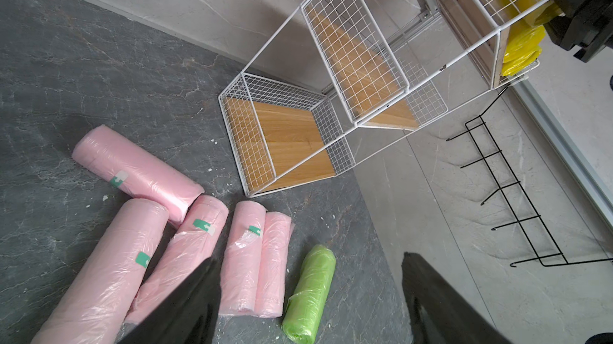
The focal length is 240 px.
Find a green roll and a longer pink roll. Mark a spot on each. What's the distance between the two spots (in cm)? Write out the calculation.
Green roll: at (307, 301), depth ≈ 36.4 cm
Longer pink roll: at (78, 332), depth ≈ 19.0 cm
Gap in the image plane ≈ 19.9 cm
Depth gap = 36.4 − 19.0 = 17.4 cm
Straight-line distance = √(gap in the image plane² + depth gap²) = √(19.9² + 17.4²) = 26.4 cm
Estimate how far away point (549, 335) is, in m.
0.507
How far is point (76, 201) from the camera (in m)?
0.257
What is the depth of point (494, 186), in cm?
59.2
